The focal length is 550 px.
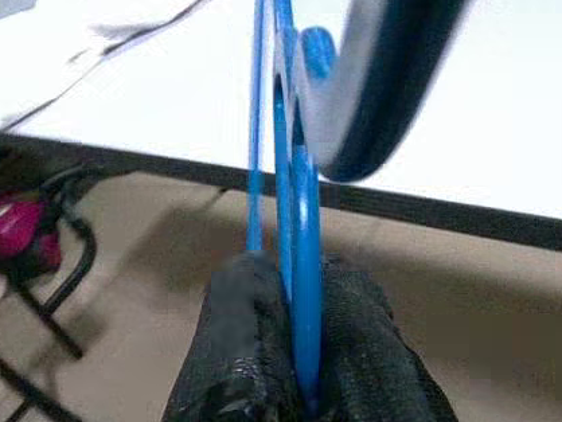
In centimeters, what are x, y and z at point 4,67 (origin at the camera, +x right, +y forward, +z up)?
(-20.0, 39.1, 10.3)

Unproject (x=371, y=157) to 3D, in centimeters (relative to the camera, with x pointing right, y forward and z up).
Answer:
(1.0, 6.4, 0.6)

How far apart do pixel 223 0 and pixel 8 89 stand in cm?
16.9

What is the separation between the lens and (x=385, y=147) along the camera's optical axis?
6.4 cm

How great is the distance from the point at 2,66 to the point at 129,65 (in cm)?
9.6

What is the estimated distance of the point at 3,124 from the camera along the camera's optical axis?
37.3 centimetres

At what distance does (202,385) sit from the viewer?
0.197 ft

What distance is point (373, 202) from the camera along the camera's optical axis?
0.750ft

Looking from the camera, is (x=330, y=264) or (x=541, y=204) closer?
(x=330, y=264)

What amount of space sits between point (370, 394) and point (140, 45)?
1.282 ft

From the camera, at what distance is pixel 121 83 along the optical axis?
36.8 centimetres

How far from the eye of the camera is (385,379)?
61mm

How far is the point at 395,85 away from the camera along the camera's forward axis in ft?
0.208

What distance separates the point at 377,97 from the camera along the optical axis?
63mm

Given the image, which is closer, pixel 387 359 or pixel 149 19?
pixel 387 359

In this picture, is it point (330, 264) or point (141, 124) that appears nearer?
point (330, 264)
